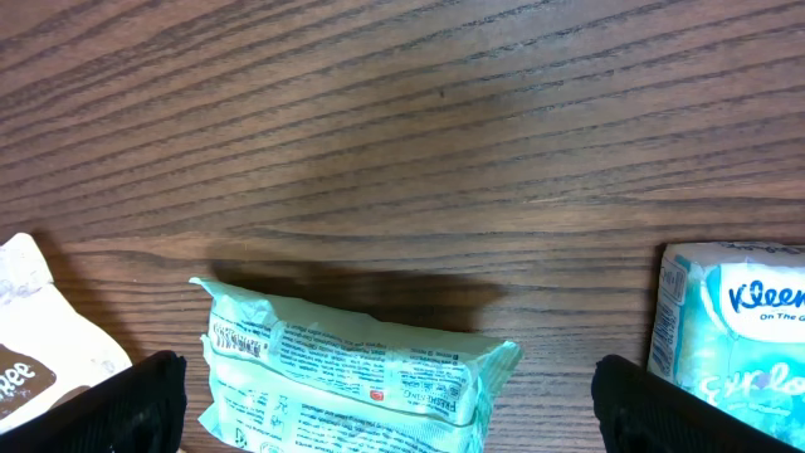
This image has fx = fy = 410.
(1) Determine the lateral and vertical displacement of the end effector required to align it with the packet seen at (x=333, y=381) in the gripper's own frame. A rough figure will do. Tell me briefly.
Solution: Go 2 centimeters left and 4 centimeters down.
(2) Estimate the left/right move needed to align the gripper with the wipes pack seen at (x=727, y=339). A rough figure will do. Reply in plain English.
Solution: 10 centimeters right to line up with the wipes pack seen at (x=727, y=339).
(3) Robot self-check: advance 2 centimeters in gripper direction; still short of the packet seen at (x=333, y=381)? Write 1 for yes and 0 for no.
Solution: 1
(4) What's the distance to the wipes pack seen at (x=727, y=339) from the camera position? A rough figure will do. Tell me briefly.
Solution: Roughly 13 centimeters.
